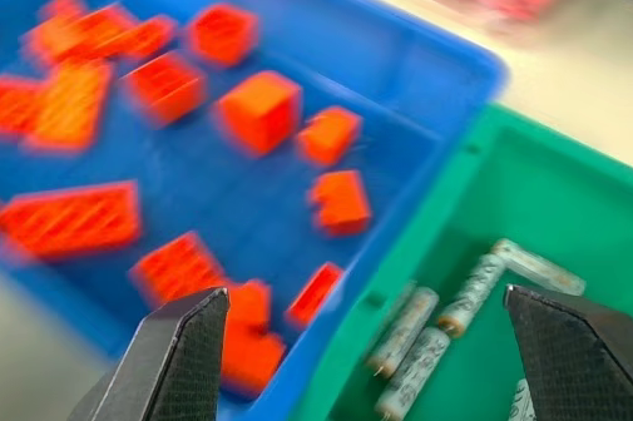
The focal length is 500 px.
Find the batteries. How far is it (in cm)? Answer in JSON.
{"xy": [424, 345], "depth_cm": 23.2}
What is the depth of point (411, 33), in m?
0.26
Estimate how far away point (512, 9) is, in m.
0.36
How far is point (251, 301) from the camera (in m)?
0.23
